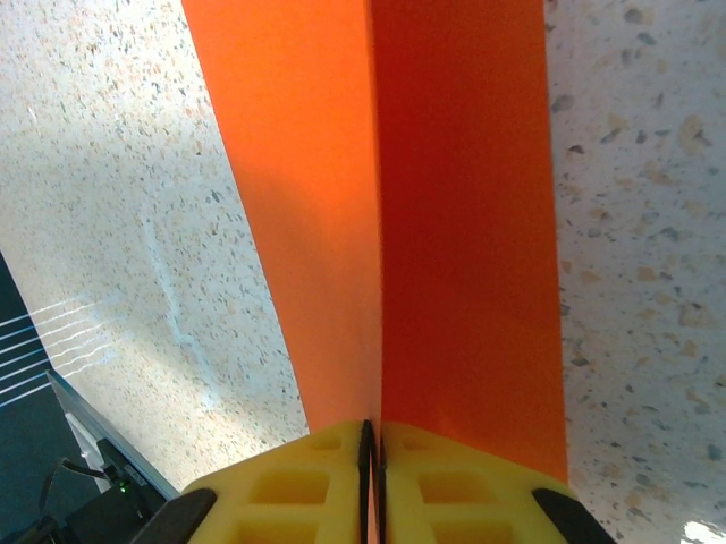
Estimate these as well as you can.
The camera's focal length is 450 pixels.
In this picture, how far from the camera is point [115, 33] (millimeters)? 166 millimeters.
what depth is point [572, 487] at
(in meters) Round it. 0.10 meters.
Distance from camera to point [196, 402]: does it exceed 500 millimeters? No.
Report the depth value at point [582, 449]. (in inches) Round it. 4 inches.
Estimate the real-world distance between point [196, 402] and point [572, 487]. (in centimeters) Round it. 21 centimeters.
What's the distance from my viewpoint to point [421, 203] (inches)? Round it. 4 inches.
